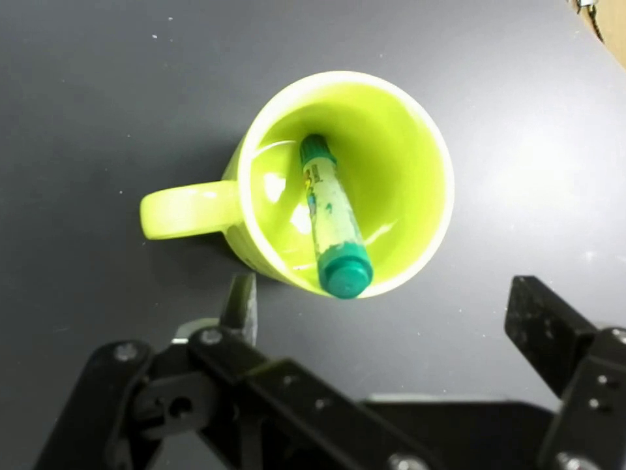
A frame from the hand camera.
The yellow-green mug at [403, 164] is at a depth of 21cm.
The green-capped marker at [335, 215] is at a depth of 19cm.
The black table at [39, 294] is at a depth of 24cm.
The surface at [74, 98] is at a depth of 24cm.
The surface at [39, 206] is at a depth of 24cm.
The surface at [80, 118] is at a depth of 24cm.
